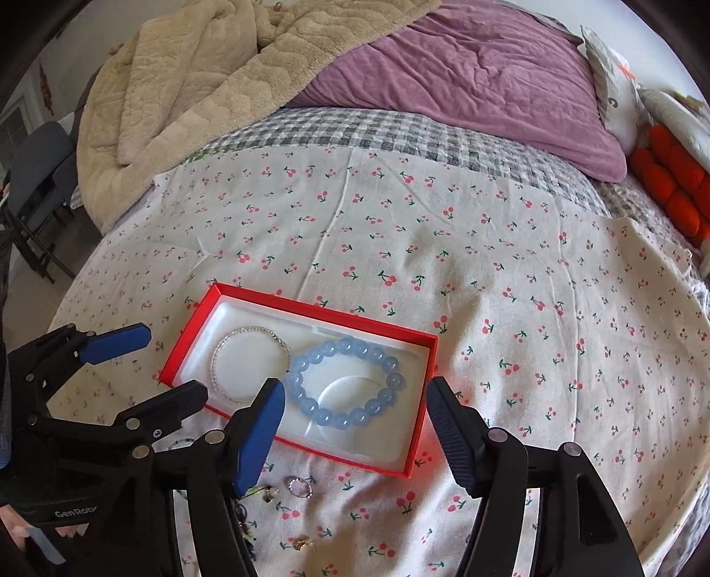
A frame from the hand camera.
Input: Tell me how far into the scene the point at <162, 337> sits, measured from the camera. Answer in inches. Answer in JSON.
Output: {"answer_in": 8.7}
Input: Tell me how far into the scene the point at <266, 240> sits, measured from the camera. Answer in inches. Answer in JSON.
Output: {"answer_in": 11.2}
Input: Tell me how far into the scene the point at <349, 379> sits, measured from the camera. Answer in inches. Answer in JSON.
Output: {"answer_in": 7.0}
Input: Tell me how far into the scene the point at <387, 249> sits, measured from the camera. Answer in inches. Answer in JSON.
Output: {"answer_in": 10.7}
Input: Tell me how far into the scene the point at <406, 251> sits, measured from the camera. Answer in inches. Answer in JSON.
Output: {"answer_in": 10.7}
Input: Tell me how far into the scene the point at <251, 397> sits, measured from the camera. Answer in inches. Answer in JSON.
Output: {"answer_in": 6.7}
